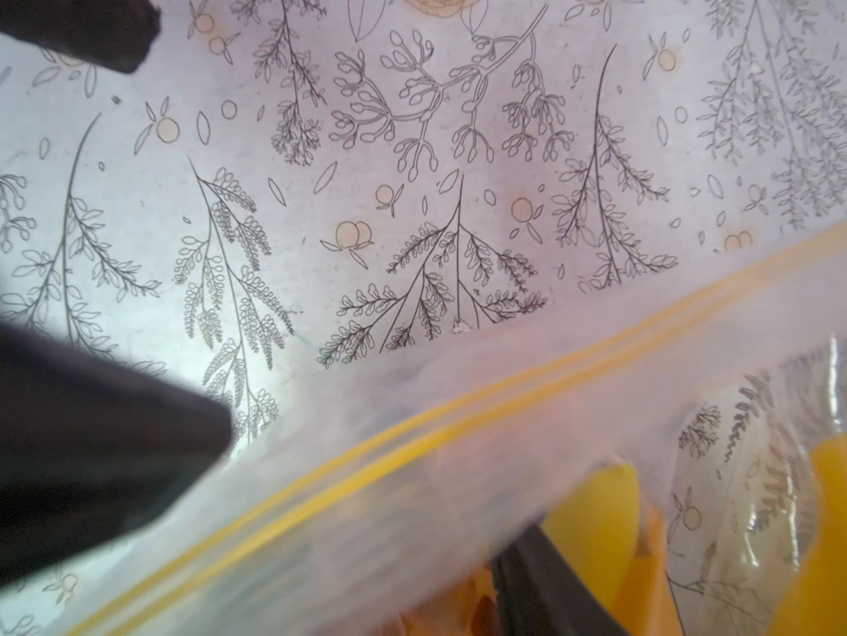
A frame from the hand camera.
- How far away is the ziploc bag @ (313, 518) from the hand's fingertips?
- Around 4.6 centimetres
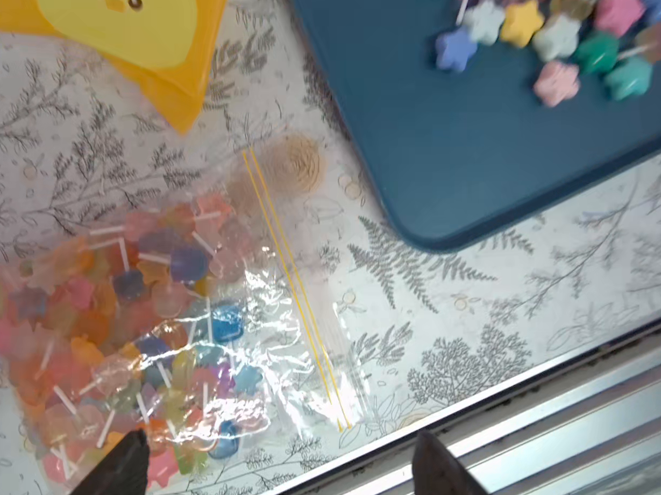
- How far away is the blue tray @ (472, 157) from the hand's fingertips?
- Around 20.5 centimetres
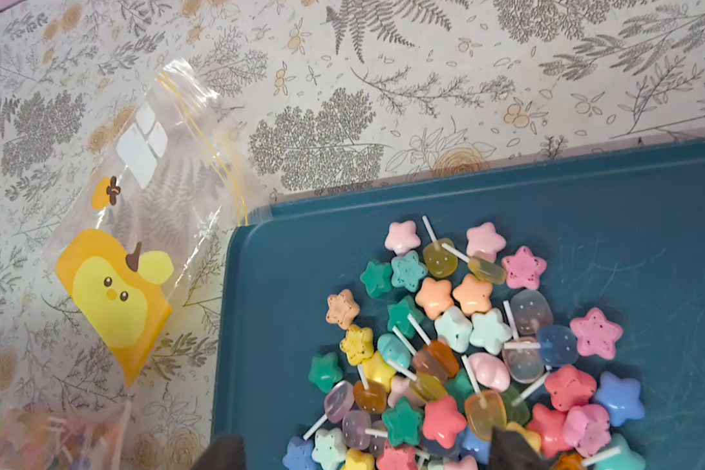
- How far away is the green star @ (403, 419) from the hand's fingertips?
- Around 16.2 centimetres
